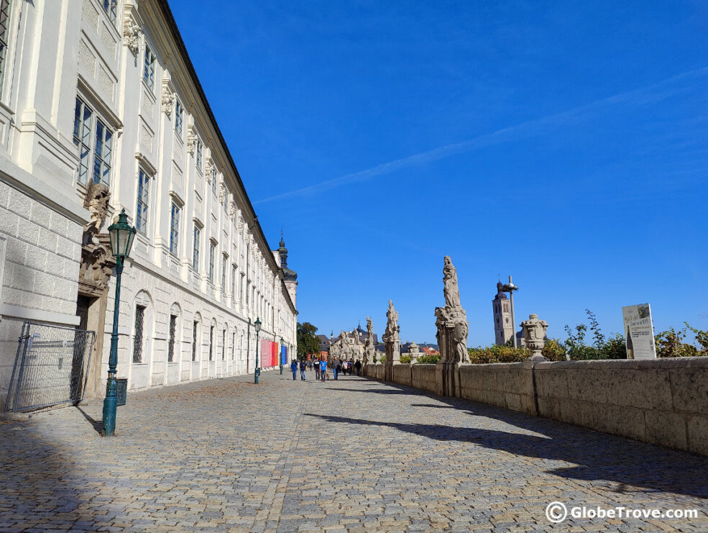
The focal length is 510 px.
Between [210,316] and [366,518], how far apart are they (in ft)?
81.5

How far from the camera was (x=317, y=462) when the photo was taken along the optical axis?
6447 millimetres

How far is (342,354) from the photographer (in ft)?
206

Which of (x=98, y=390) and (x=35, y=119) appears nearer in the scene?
(x=35, y=119)

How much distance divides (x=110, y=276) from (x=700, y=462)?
1371 cm

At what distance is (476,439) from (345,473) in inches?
120

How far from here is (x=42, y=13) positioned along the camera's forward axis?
1046 cm

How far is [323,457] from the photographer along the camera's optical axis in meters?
6.73

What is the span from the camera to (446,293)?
18287 mm

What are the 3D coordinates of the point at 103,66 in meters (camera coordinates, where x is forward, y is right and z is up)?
(14.28, -7.06, 5.62)

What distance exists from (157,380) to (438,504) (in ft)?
54.3

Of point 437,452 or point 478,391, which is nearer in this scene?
point 437,452

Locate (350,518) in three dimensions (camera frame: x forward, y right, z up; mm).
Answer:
(4182, -30, -2066)

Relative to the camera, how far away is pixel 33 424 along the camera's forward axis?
8.46m

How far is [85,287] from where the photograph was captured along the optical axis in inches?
495

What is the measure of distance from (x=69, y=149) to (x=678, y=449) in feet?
41.4

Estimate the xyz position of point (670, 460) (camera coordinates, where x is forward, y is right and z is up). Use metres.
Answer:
(6.11, 3.77, -2.32)

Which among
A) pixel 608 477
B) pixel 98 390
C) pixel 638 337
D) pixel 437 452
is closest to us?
pixel 608 477

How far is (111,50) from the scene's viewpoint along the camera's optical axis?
15.0m

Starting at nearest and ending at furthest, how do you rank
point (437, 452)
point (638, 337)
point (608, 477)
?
point (608, 477) → point (437, 452) → point (638, 337)

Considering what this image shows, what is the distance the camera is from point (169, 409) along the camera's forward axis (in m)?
12.0

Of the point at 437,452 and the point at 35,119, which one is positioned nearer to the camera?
the point at 437,452

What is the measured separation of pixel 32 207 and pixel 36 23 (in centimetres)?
395
